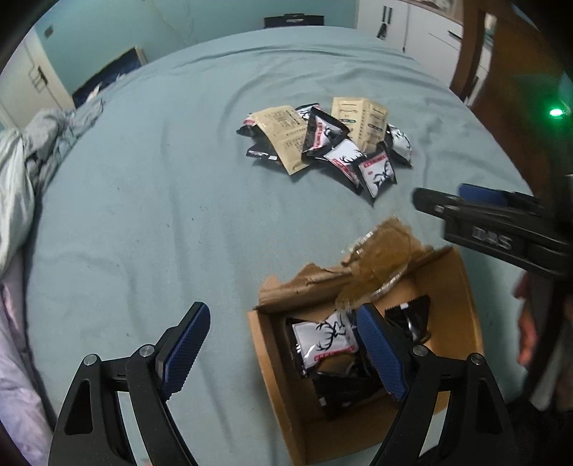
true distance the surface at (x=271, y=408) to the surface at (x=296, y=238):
17.4 centimeters
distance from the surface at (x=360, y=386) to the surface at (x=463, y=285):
12.2 centimeters
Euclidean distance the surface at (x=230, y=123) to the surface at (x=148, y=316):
29.1 centimeters
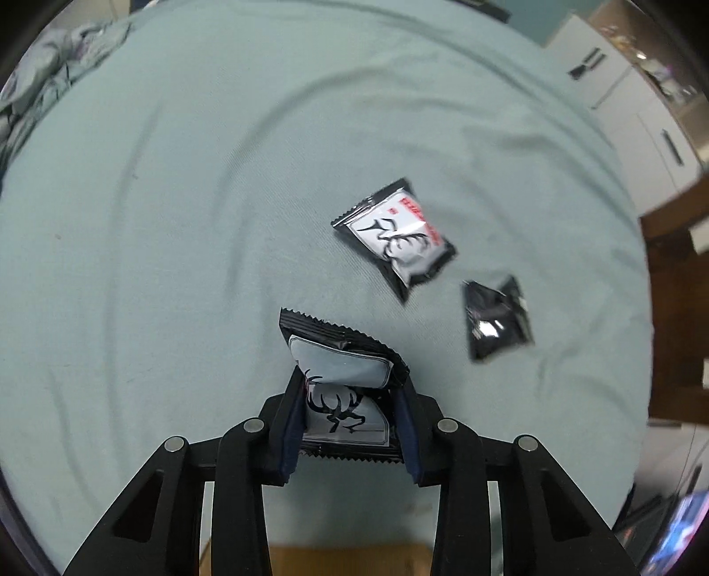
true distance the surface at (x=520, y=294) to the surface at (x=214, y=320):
22.1 centimeters
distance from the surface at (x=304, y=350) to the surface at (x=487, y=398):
14.8 centimeters
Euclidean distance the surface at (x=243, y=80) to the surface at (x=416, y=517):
40.3 centimeters
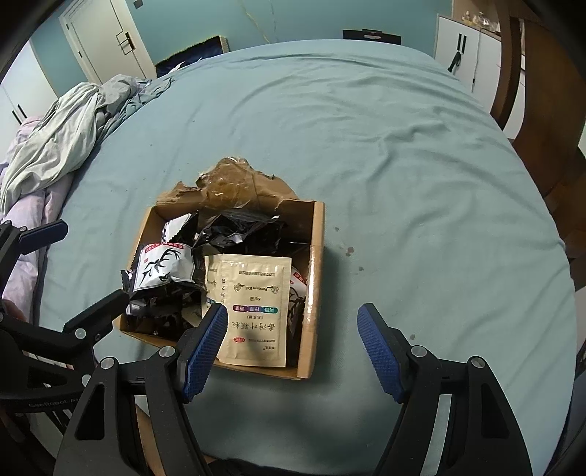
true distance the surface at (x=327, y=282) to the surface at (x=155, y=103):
76.4 centimeters
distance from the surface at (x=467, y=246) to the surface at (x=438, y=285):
6.5 centimeters
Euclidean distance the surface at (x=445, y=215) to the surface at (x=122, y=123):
89.8 centimeters
